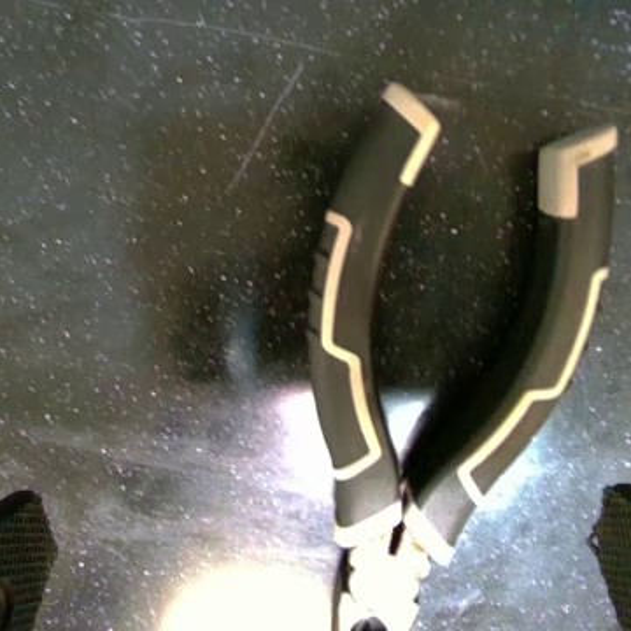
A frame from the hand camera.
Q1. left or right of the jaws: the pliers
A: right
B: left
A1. A: right

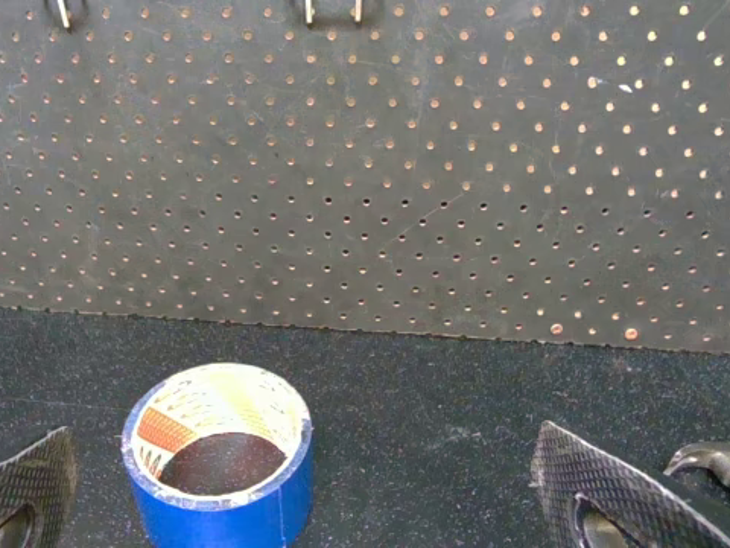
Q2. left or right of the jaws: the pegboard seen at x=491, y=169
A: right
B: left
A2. A: right

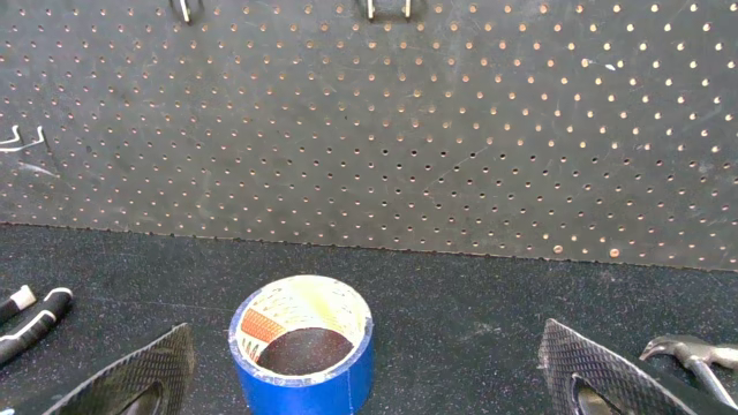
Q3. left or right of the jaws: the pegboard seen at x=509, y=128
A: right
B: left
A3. A: right

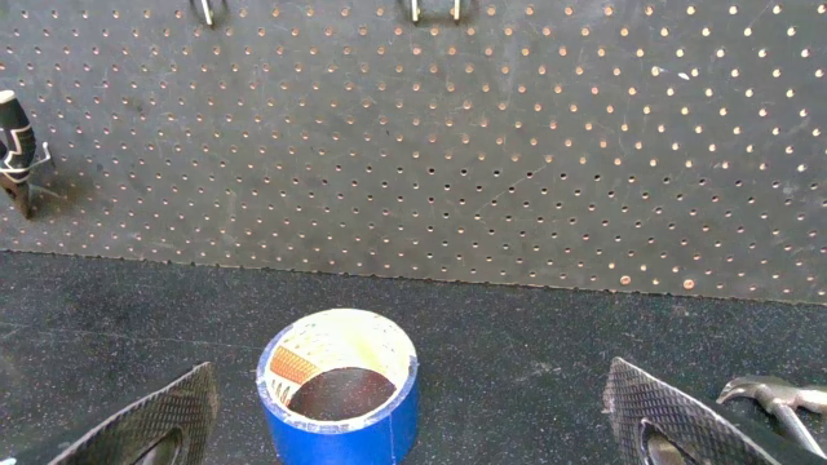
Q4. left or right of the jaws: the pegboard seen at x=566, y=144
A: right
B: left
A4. A: right

